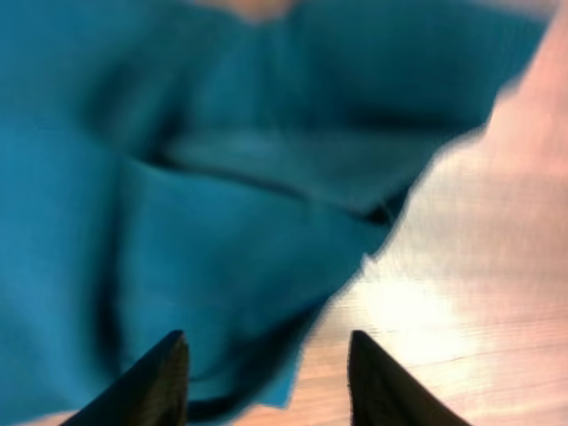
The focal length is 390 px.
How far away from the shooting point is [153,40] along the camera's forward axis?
0.173 metres

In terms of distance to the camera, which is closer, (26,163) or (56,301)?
(26,163)

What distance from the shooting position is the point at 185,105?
0.622 ft

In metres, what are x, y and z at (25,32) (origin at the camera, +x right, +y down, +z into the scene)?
(-0.108, -0.076, 0.156)

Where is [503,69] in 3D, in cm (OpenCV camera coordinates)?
(13.8, -9.1, 24.5)

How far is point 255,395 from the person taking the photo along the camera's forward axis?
0.823 ft

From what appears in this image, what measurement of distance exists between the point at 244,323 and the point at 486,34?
229 millimetres

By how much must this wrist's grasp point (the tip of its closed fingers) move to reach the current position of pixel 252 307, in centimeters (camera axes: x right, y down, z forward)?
(-1.6, 2.4, 14.2)

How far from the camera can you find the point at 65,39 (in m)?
0.161

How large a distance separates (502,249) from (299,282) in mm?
167

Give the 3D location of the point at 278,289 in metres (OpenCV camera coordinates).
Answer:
(-0.004, 0.048, 0.239)

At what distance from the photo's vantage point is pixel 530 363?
360 millimetres

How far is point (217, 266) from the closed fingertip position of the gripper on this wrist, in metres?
0.132

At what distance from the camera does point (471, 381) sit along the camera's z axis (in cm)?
33.7

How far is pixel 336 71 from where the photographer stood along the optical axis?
0.688ft

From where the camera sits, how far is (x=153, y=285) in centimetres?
21.2

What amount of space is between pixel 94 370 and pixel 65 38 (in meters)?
0.173

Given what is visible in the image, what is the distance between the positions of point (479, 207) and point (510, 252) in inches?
2.25

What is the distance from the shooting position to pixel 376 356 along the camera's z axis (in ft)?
0.255

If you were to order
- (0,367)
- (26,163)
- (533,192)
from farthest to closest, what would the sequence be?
(533,192)
(0,367)
(26,163)

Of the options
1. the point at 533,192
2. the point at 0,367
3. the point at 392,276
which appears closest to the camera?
the point at 0,367

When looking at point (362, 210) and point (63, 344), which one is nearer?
point (63, 344)

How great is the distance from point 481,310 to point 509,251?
5.2 centimetres

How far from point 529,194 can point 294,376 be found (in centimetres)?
21.8

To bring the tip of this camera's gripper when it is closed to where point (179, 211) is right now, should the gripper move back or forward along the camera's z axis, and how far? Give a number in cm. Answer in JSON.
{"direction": "forward", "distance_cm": 10.9}

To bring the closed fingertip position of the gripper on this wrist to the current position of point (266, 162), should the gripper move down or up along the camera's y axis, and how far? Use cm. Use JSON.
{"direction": "up", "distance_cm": 6.1}

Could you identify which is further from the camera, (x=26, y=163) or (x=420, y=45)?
(x=420, y=45)
